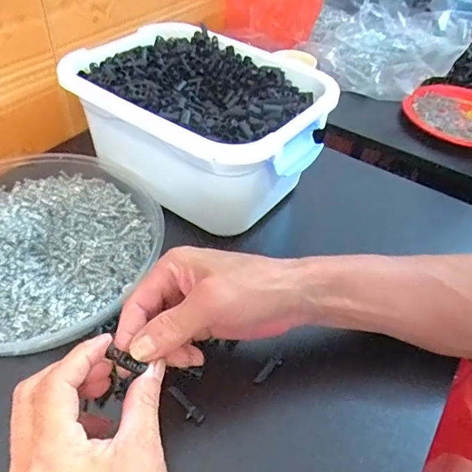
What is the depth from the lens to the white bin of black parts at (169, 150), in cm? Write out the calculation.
Edge pixels: (56, 66), (316, 157)
True span parallel to the image plane ≈ 29.3 cm
Apparent span = sqrt((316 - 56)^2 + (157 - 66)^2) = 275 px
Focal length ≈ 450 px
Depth = focal length * true span / apparent span = 450 * 29.3 / 275 = 47.9 cm
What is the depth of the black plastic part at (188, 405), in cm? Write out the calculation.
Edge pixels: (167, 388), (202, 423)
True span parallel to the image plane ≈ 3.6 cm
Apparent span = sqrt((202 - 167)^2 + (423 - 388)^2) = 49 px
Depth = focal length * true span / apparent span = 450 * 3.6 / 49 = 33.1 cm
